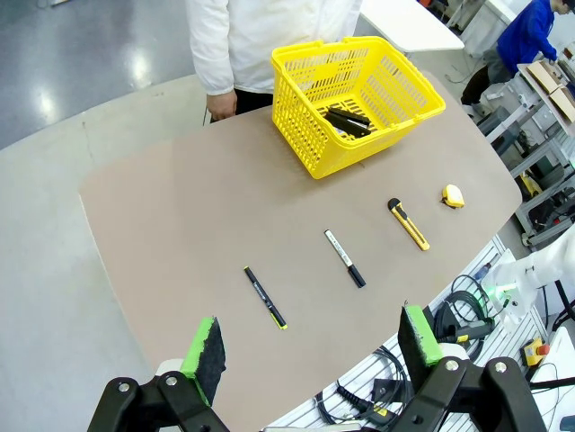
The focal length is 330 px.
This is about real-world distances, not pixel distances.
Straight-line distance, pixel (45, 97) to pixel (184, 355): 205.5 centimeters.
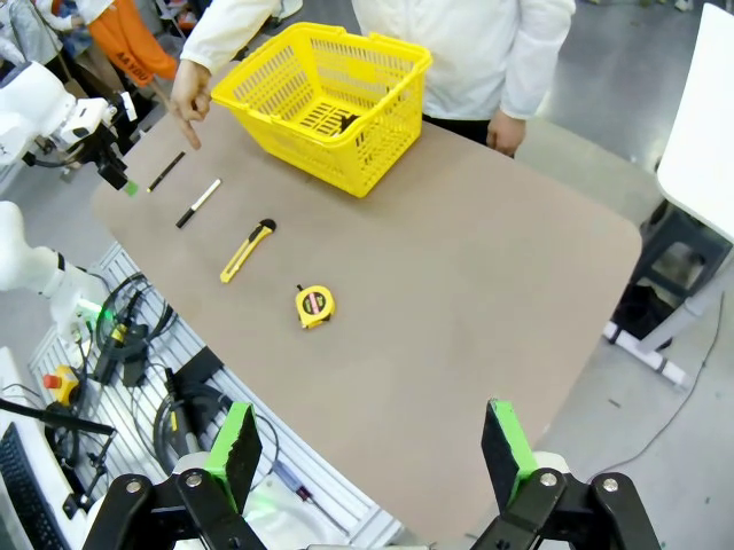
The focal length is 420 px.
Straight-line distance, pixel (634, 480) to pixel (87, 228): 322.1 centimeters.
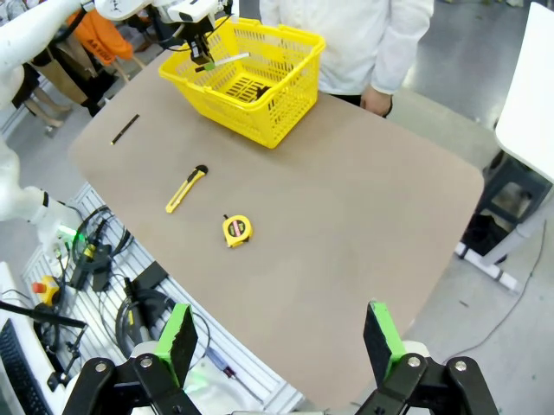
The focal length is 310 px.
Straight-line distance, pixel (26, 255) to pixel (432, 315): 292.5 centimeters.
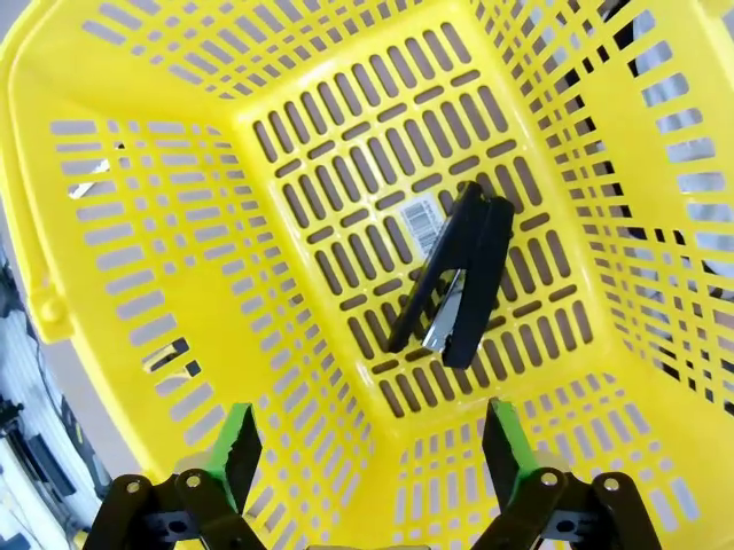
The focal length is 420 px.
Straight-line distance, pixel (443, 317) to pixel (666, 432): 15.6 centimeters.
